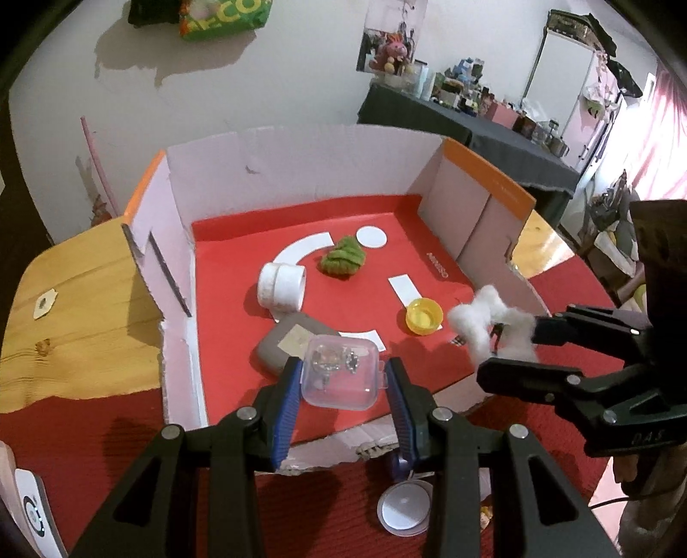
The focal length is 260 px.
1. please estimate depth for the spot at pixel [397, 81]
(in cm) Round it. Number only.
88
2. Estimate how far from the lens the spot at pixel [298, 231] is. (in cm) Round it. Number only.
26
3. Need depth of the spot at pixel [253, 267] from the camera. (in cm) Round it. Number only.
23
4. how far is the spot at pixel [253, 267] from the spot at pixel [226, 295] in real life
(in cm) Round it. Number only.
4
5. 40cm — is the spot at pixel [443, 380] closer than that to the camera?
Yes.
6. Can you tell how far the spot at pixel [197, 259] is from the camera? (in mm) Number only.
222
